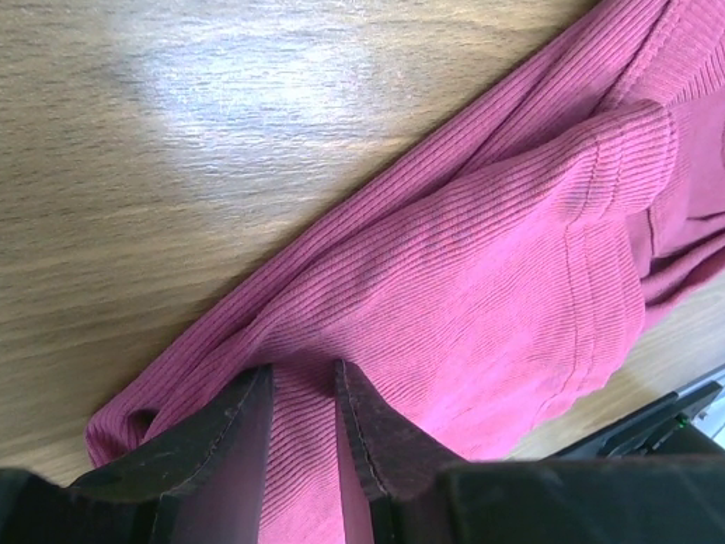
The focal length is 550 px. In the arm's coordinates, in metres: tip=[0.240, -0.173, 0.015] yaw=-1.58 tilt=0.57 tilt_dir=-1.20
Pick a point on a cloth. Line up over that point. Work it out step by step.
Cloth: pixel (491, 278)
Going straight down, the gripper lands at: (300, 370)
Error right in the picture: about 0.062 m
Error up in the picture: about 0.011 m
Picture right, in the arm's axes = (cos(yaw), sin(yaw)) = (cos(-1.58), sin(-1.58)) = (-0.009, -1.000)
Picture up, in the arm's axes = (-sin(yaw), cos(yaw)) = (1.000, -0.009)
Move = error right * picture right + error up * picture up = 0.062 * (-0.009, -1.000) + 0.011 * (1.000, -0.009) = (0.010, -0.062) m
Target = tip + move = (0.240, -0.173) + (0.010, -0.062) = (0.250, -0.235) m
Distance to move = sqrt(0.010^2 + (-0.062)^2) = 0.063 m
Lined up to begin with (within 0.02 m)? 0.063 >= 0.02, so no
